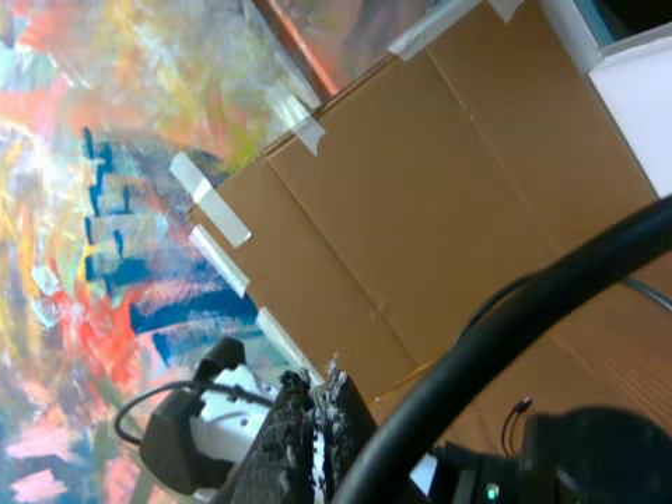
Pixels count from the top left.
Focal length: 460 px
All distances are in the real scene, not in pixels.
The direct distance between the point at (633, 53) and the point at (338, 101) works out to fifty-one centimetres.
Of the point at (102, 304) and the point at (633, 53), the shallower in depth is the point at (633, 53).
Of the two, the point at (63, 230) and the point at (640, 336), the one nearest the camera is the point at (640, 336).
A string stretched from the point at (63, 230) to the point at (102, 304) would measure nineteen centimetres.
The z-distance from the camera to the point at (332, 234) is ninety-seven centimetres.
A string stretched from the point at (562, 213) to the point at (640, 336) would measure thirty-one centimetres.
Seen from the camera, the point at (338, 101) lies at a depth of ninety-one centimetres.
